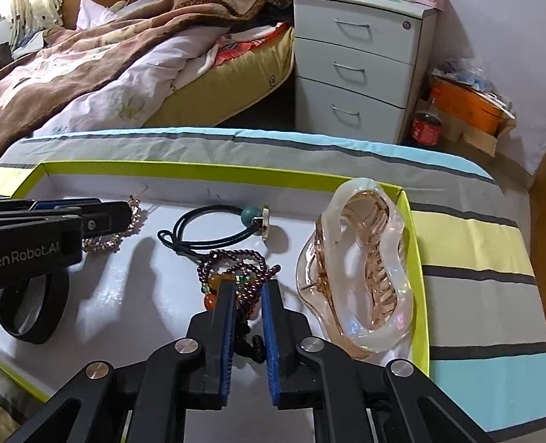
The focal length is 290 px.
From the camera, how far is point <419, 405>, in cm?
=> about 5.7 centimetres
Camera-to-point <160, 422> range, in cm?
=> about 4.8 centimetres
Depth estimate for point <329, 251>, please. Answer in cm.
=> about 12.4 centimetres
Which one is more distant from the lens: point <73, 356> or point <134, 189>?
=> point <134, 189>
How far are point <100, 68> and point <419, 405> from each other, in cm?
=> about 87.0 centimetres
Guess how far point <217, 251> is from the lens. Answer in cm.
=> about 15.9 centimetres
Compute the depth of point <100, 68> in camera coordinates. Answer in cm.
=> about 60.3 centimetres
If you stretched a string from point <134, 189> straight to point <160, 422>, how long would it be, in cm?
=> about 17.5 centimetres
